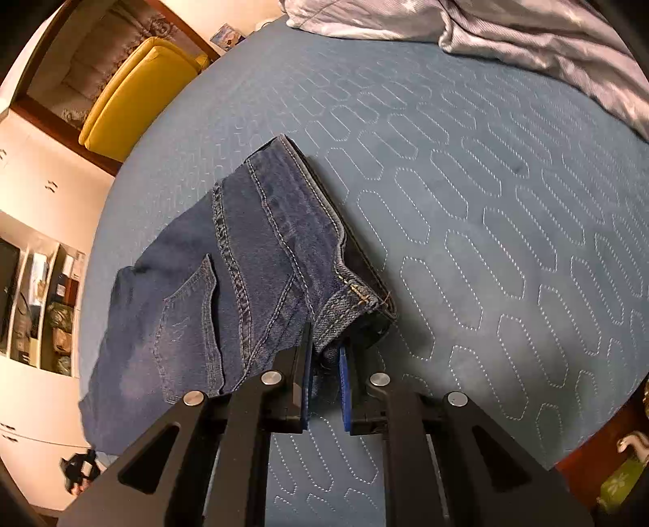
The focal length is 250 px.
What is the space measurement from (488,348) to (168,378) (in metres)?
0.290

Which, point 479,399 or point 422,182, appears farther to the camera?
point 422,182

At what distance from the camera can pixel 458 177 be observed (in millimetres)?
159

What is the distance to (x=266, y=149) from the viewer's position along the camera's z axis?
214 mm

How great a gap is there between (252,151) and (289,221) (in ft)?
0.577

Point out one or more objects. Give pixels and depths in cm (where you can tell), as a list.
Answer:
- back pocket (187, 312): 22.0 cm
- crumpled grey duvet (506, 32)
- jeans (243, 264): 19.3 cm
- mattress (486, 211): 14.2 cm

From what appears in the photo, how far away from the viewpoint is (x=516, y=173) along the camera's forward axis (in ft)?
0.452

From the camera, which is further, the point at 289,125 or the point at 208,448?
the point at 289,125

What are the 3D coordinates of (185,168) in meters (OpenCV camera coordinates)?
(-0.265, -0.185, 0.391)

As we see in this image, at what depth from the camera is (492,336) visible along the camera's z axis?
0.118 m

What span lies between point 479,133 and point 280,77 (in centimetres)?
38.5

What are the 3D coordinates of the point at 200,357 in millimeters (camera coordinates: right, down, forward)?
(-115, 82, 196)

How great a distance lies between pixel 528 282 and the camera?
116 mm

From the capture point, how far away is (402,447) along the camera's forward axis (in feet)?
0.157

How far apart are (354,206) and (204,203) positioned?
0.549 feet

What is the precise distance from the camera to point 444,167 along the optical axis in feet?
0.546

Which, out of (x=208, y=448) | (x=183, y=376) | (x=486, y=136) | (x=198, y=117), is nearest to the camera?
(x=208, y=448)

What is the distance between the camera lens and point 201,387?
0.612 ft
